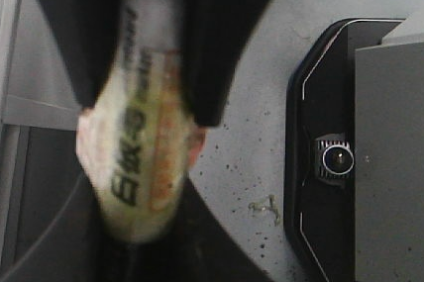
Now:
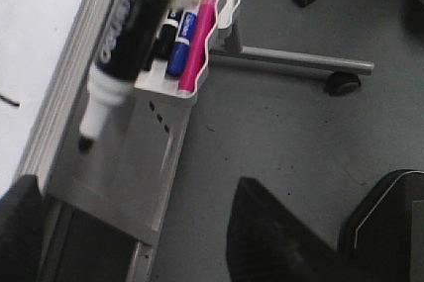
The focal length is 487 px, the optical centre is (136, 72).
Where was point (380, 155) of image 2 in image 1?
[322, 8]
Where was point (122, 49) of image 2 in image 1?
moved
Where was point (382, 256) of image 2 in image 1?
[329, 104]
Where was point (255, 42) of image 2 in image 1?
out of view
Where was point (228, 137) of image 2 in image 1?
hidden
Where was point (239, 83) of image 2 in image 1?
out of view
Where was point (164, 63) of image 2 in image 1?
out of view
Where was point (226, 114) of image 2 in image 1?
out of view
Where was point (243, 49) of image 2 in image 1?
out of view
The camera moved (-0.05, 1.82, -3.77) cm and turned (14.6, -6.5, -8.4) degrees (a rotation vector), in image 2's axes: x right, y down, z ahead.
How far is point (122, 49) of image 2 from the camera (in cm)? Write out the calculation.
Same point in image 1: it moved, so can't triangulate
Estimated depth ~ 14.0 cm
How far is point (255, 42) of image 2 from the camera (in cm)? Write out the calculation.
Same point in image 1: out of view, so can't triangulate
Estimated depth ~ 118.1 cm
